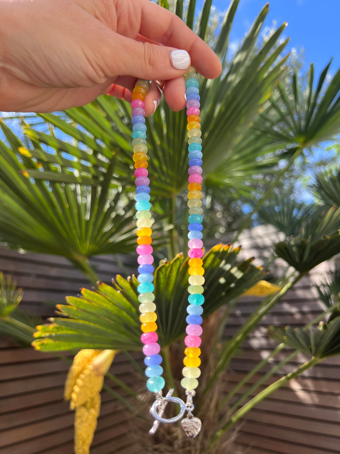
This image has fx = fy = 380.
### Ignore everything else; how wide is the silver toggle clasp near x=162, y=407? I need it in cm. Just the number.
1.6

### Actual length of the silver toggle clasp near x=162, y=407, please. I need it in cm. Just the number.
2.5

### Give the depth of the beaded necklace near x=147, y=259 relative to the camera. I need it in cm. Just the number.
22.1

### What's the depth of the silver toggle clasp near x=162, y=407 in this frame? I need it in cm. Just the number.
20.4

